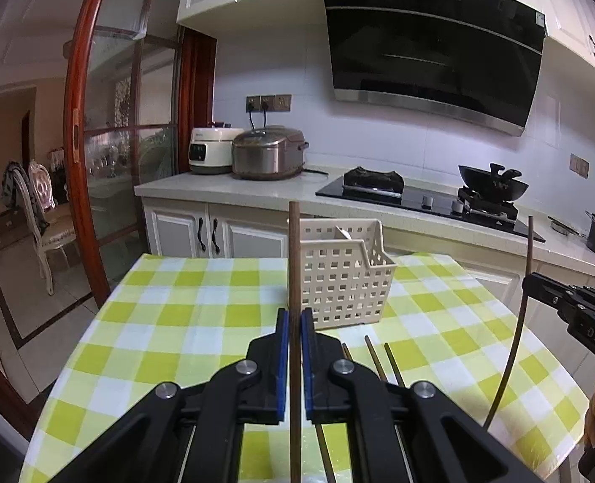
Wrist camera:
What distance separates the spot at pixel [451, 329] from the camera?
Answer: I'd estimate 37.1 cm.
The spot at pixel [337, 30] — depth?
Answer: Estimated at 77.6 cm.
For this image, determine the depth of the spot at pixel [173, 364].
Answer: Its depth is about 28.6 cm.
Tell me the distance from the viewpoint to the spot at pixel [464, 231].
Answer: Depth: 59.6 cm.
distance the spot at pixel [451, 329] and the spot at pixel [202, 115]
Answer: 154.0 cm
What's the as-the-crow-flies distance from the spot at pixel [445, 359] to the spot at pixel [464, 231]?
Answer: About 41.8 cm.
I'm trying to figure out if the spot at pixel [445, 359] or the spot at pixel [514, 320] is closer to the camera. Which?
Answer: The spot at pixel [445, 359] is the nearer one.
